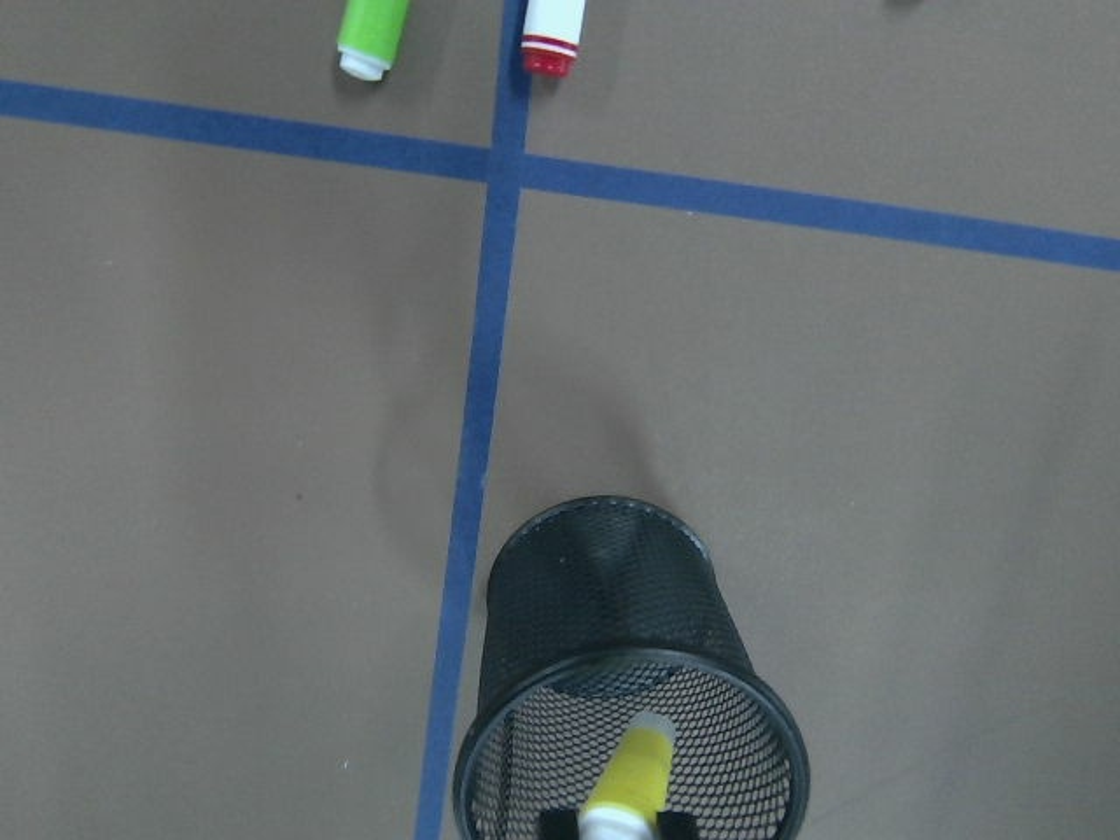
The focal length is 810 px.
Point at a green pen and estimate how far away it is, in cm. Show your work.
Location: (368, 44)
Edges: (342, 29), (398, 43)
Apparent size = √((398 − 342)² + (43 − 29)²) = 58 px
Real size ≈ 1.5 cm
Distance = focal length × real size ÷ apparent size = 810 × 1.5 ÷ 58 = 20.9 cm
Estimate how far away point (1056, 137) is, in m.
0.246
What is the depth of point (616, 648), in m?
0.202
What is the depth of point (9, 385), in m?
0.260
